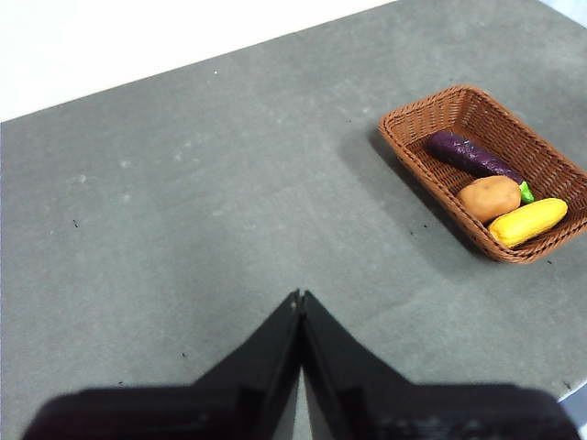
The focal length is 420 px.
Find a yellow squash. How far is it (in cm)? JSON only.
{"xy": [527, 221], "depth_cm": 52.5}
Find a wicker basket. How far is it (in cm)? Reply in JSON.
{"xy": [413, 114], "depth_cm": 63.8}
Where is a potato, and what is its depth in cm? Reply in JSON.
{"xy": [488, 196], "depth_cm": 54.7}
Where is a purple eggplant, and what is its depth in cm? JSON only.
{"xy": [468, 154], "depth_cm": 60.8}
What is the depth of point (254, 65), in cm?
80.4
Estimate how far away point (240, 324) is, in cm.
50.9
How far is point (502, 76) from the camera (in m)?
0.78
